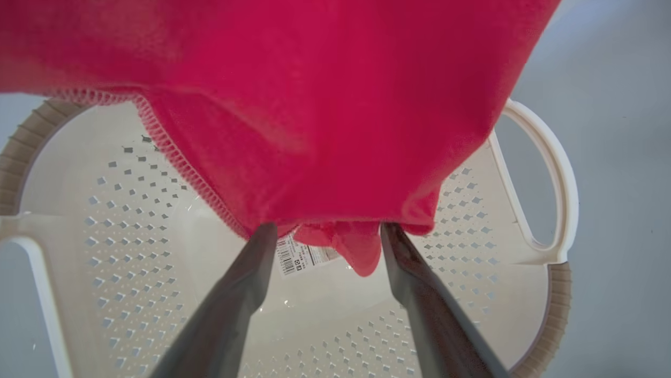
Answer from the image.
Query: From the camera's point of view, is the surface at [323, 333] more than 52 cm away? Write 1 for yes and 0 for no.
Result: 0
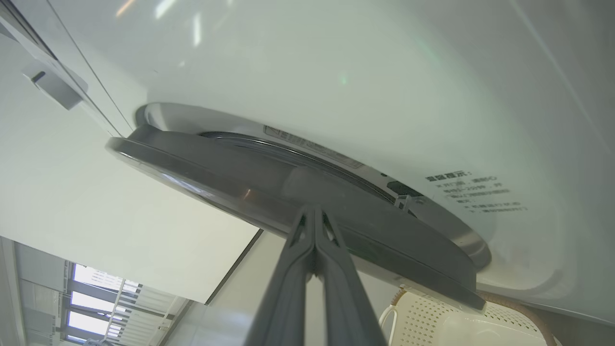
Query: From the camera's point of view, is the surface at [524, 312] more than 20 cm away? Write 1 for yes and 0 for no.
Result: 1
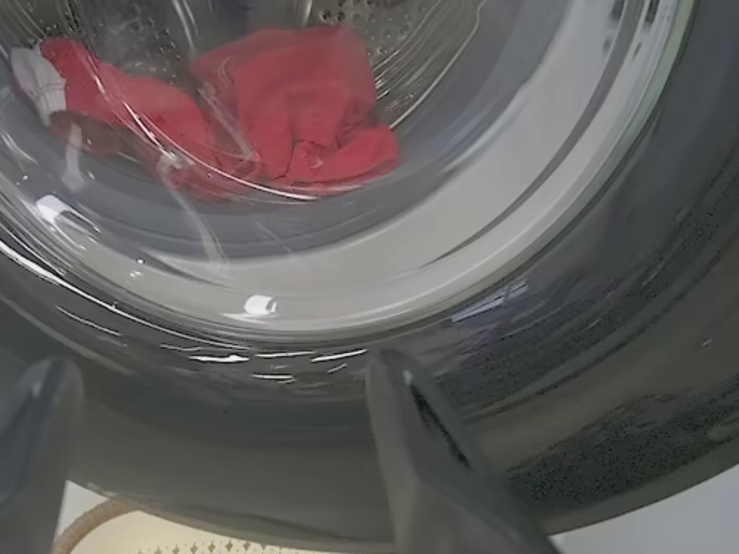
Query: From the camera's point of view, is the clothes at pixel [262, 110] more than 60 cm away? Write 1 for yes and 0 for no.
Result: 0
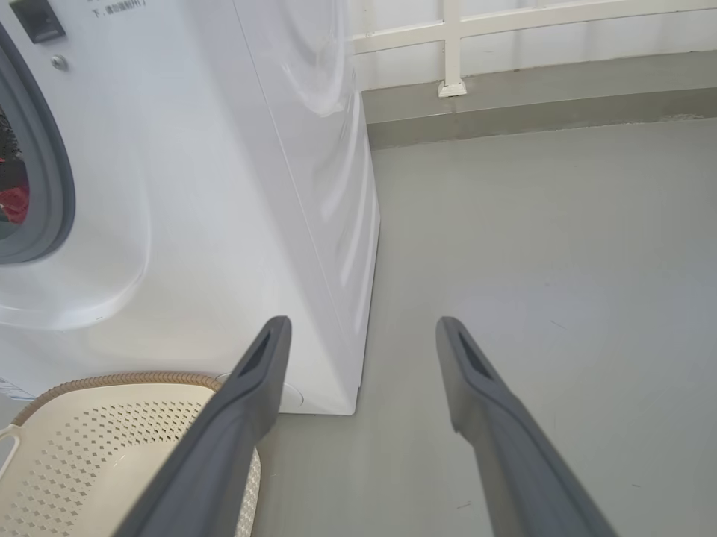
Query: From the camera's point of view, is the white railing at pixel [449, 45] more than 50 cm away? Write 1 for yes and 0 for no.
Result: 1
